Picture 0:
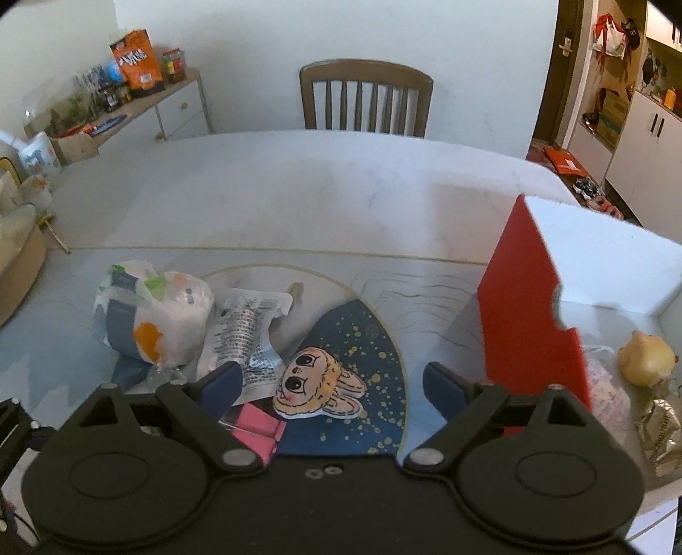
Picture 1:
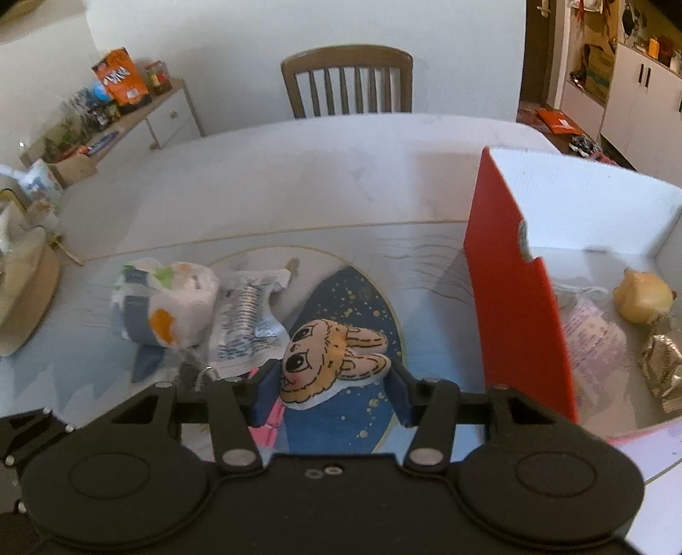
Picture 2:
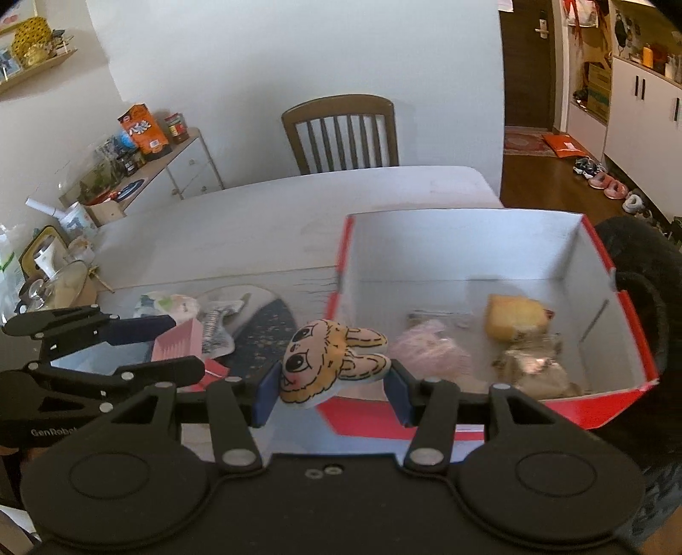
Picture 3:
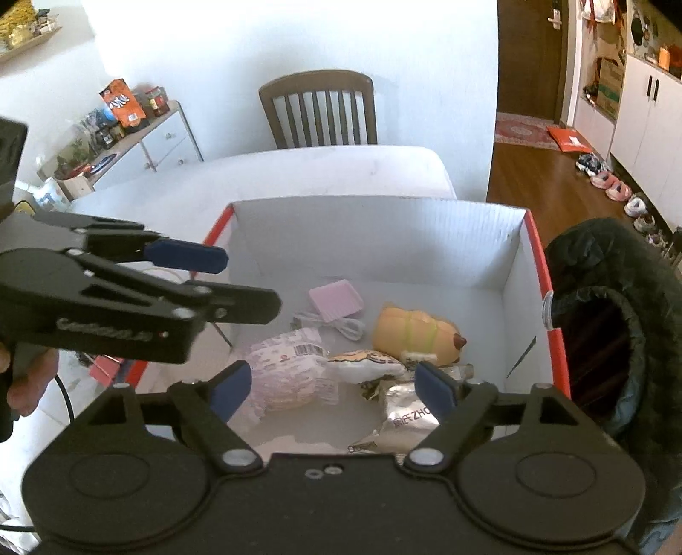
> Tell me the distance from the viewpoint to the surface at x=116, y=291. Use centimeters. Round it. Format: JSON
{"estimate_cm": 10}
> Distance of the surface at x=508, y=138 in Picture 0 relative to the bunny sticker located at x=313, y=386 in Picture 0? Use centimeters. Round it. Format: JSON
{"estimate_cm": 126}
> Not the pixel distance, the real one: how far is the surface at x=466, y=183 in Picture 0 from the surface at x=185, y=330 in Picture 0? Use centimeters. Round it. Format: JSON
{"estimate_cm": 39}
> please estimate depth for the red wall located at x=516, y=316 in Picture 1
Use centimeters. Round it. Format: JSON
{"estimate_cm": 16}
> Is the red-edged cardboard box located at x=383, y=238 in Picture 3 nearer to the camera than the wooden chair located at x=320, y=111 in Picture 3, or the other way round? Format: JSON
{"estimate": "red-edged cardboard box"}
